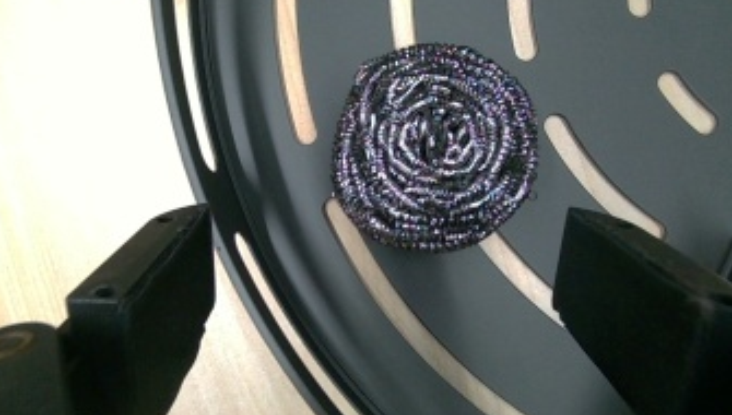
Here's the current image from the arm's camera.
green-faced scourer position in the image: Not in the image.
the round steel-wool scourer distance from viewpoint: 0.13 m.
